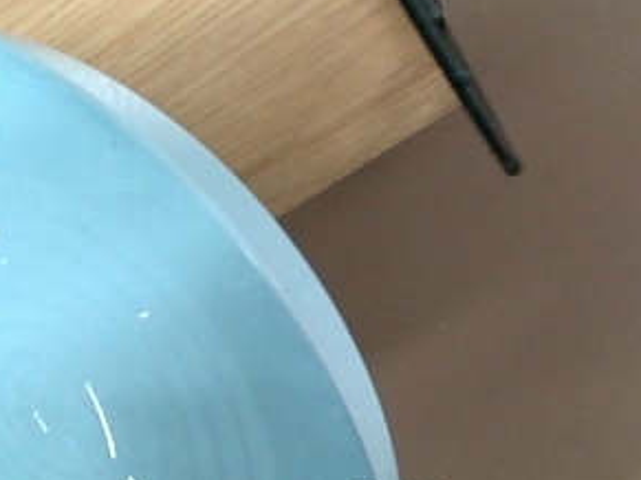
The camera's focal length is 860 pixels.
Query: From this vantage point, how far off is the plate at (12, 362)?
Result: About 19.9 cm.
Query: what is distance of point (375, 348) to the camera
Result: That's 50.7 cm.
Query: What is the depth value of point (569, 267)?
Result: It's roughly 47.9 cm from the lens.
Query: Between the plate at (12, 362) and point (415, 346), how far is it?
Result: It comes to 33.2 cm.
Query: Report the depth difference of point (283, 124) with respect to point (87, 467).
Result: Point (283, 124) is 8.6 cm farther back.
